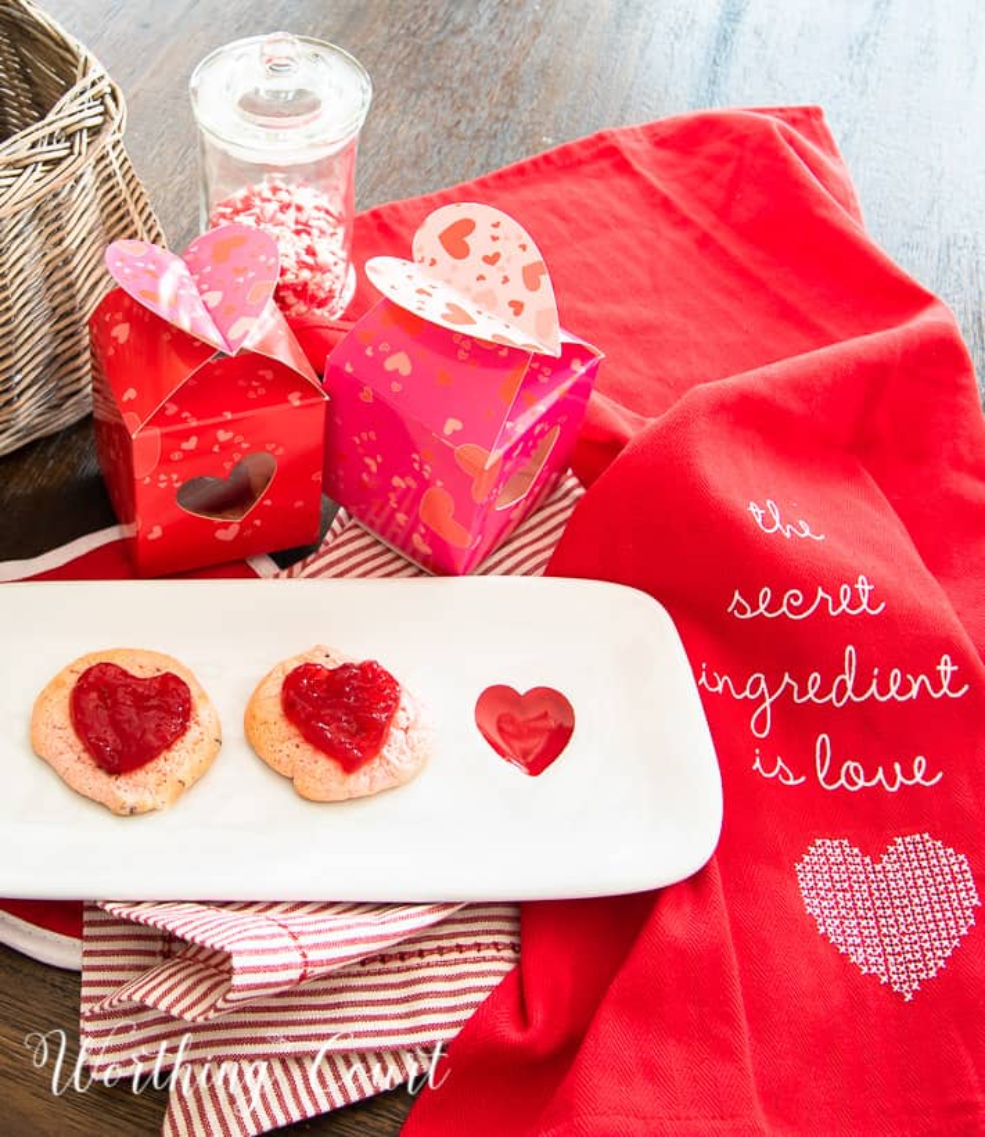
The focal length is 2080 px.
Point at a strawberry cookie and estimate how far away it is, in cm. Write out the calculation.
Pixel: (126, 728)
Opposite edges: (33, 712), (220, 745)
Apparent span = sqrt((220 - 33)^2 + (745 - 712)^2) = 190 px
Actual span: about 6.8 cm
Depth = focal length * actual span / apparent span = 2080 * 6.8 / 190 = 74.4 cm
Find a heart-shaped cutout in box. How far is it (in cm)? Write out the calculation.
Pixel: (229, 490)
Opposite edges: (183, 509), (276, 467)
Apparent span = sqrt((276 - 183)^2 + (509 - 467)^2) = 102 px
Actual span: about 3.9 cm
Depth = focal length * actual span / apparent span = 2080 * 3.9 / 102 = 79.5 cm
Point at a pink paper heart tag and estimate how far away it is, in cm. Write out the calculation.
Pixel: (475, 279)
Opposite edges: (373, 257), (557, 315)
Apparent span = sqrt((557 - 373)^2 + (315 - 257)^2) = 193 px
Actual span: about 7.5 cm
Depth = focal length * actual span / apparent span = 2080 * 7.5 / 193 = 80.8 cm
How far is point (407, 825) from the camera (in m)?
0.748
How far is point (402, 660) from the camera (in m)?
0.792
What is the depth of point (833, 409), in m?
0.875
